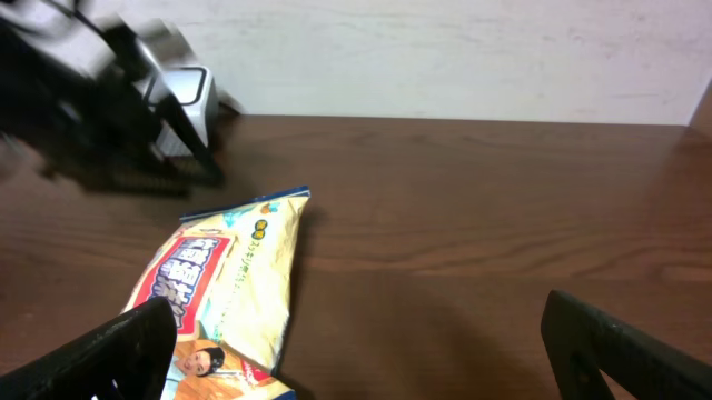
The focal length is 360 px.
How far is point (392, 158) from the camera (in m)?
0.476
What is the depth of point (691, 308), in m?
0.281
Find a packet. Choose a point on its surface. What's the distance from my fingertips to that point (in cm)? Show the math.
Where the fingertips would meet: pixel (351, 331), depth ≈ 9.5 cm
Packet: pixel (218, 270), depth ≈ 24.6 cm
Ahead = object depth − fingertip depth = 24.6 − 9.5 = 15.1 cm
Right of the fingertips ≈ -9.1 cm
Down from the fingertips ≈ 1.4 cm
Total distance = √(ahead² + right² + down²) = √(15.1² + (-9.1)² + 1.4²) = 17.7 cm
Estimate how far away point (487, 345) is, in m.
0.252
